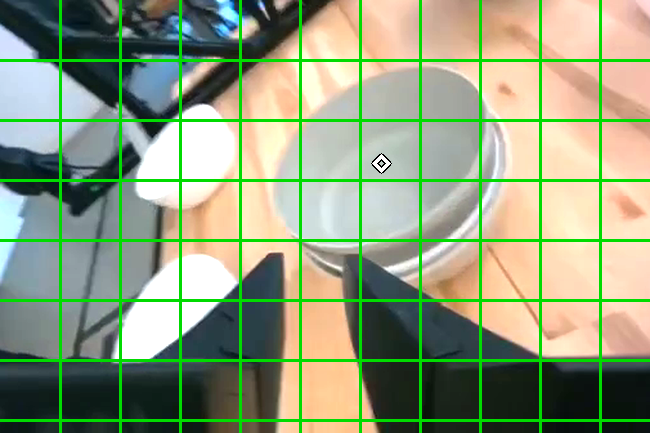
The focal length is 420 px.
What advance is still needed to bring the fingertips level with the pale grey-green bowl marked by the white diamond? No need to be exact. about 27 centimetres
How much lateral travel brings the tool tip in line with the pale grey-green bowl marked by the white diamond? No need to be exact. right 8 centimetres
